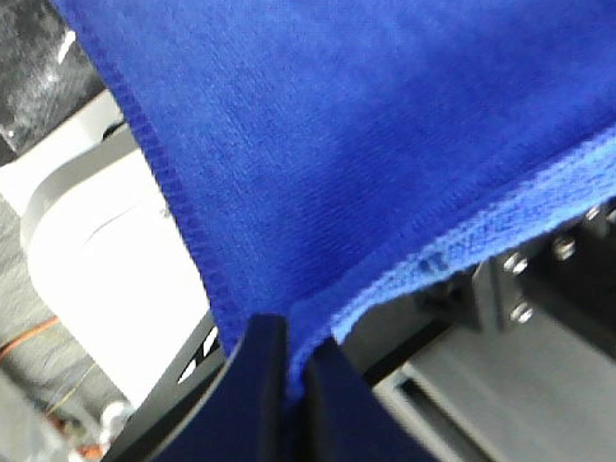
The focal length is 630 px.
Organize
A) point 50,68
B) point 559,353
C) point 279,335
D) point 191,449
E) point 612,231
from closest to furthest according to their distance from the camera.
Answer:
point 191,449, point 279,335, point 50,68, point 612,231, point 559,353

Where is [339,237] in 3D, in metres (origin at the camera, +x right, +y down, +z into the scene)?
(0.007, 0.001, 0.136)

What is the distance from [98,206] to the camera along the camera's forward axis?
44.9 centimetres

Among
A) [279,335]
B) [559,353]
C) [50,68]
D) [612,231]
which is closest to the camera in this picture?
[279,335]

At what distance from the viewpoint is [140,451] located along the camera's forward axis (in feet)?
1.027

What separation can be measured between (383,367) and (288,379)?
0.332m

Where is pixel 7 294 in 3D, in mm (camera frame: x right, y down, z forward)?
(-508, 107, 1055)

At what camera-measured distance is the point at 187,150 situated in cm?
14.6

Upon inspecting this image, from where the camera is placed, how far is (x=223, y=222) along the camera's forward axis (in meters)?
0.140

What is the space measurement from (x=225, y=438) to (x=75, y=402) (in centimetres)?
128.0

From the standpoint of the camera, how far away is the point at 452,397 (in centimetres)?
41.4

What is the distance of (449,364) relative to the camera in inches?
16.76

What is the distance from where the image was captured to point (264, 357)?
3.91 inches

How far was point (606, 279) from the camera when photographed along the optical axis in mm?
308

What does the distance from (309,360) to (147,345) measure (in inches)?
18.40

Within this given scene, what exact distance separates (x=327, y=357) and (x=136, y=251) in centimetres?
40.2

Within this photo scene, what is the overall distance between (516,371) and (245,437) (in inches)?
14.34

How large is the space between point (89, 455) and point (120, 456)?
100.5cm

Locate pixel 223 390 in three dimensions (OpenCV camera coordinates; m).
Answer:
(-0.012, 0.022, 0.090)

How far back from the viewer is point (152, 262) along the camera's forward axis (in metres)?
0.491

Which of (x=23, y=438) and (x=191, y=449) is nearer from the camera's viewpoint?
(x=191, y=449)

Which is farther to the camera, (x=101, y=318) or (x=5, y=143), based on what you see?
(x=101, y=318)

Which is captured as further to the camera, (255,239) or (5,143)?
(5,143)
